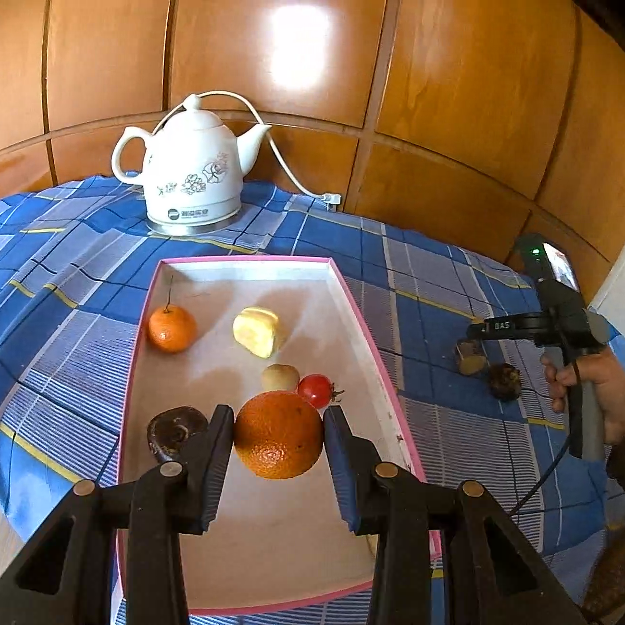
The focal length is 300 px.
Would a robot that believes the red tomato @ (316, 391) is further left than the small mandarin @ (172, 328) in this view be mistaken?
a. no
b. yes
b
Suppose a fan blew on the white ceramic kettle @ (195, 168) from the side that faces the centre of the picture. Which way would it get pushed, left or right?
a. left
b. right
a
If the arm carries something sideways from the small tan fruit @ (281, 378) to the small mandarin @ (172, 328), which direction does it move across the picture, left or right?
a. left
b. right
a
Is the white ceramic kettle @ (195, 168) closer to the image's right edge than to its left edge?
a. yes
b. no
b
